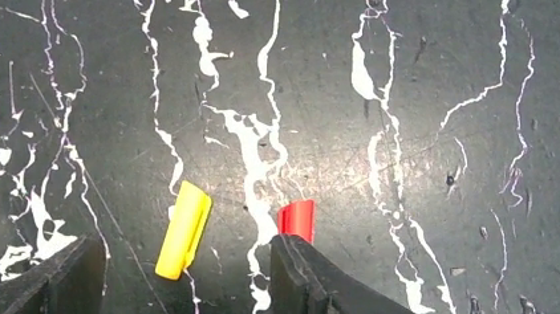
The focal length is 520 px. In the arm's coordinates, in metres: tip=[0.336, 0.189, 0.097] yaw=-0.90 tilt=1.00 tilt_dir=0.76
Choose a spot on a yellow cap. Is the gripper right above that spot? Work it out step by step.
Yellow cap: at (183, 229)
Where the gripper would land: (218, 244)
Offset right in the image ≈ -0.013 m
Offset up in the image ≈ 0.006 m
Image right, in the arm's axes = (cos(yaw), sin(yaw)) = (cos(-0.90), sin(-0.90)) = (0.622, -0.783)
Image up, in the arm's axes = (-sin(yaw), cos(yaw)) = (0.783, 0.622)
Move = offset right × image right + offset up × image up = -0.013 × (0.622, -0.783) + 0.006 × (0.783, 0.622) = (-0.003, 0.014) m
Goal = tip + move = (0.336, 0.189) + (-0.003, 0.014) = (0.333, 0.203) m
Length of the move = √((-0.003)² + 0.014²) = 0.014 m
Lined up (within 0.02 m)? 0.014 < 0.02, so yes
